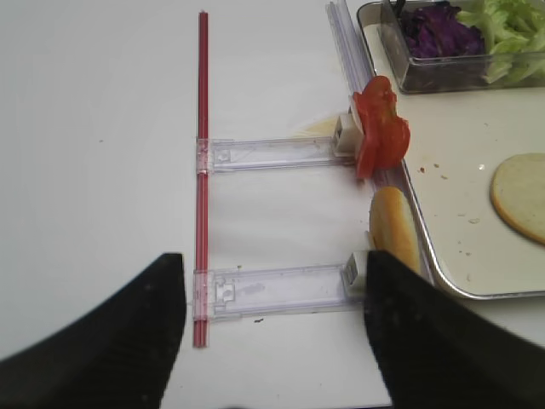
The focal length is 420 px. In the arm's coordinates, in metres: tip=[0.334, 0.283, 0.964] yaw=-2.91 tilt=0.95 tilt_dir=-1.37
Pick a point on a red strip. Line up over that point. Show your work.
Red strip: pixel (201, 243)
Spot straight below the gripper: (260, 386)
Offset right in the image: about -0.052 m
Offset up in the image: about 0.110 m
Image right, in the arm's axes = (cos(yaw), sin(yaw)) = (cos(-2.91), sin(-2.91)) = (-0.973, -0.230)
Image up, in the arm's axes = (-sin(yaw), cos(yaw)) = (0.230, -0.973)
Move = offset right * image right + offset up * image up = -0.052 * (-0.973, -0.230) + 0.110 * (0.230, -0.973) = (0.076, -0.095) m
Target = tip + move = (0.334, 0.283) + (0.076, -0.095) = (0.410, 0.188) m
Length of the move = sqrt(0.076^2 + (-0.095)^2) = 0.122 m
Already lined up (within 0.02 m)? 0.122 >= 0.02, so no
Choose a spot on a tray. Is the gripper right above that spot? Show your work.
Tray: pixel (464, 132)
Spot straight below the gripper: (260, 386)
Offset right in the image: about 0.204 m
Offset up in the image: about 0.233 m
Image right, in the arm's axes = (cos(yaw), sin(yaw)) = (cos(-2.91), sin(-2.91)) = (-0.973, -0.230)
Image up, in the arm's axes = (-sin(yaw), cos(yaw)) = (0.230, -0.973)
Move = offset right * image right + offset up * image up = 0.204 * (-0.973, -0.230) + 0.233 * (0.230, -0.973) = (-0.145, -0.274) m
Target = tip + move = (0.334, 0.283) + (-0.145, -0.274) = (0.189, 0.009) m
Length of the move = sqrt((-0.145)^2 + (-0.274)^2) = 0.310 m
Lined up (within 0.02 m)? 0.310 >= 0.02, so no
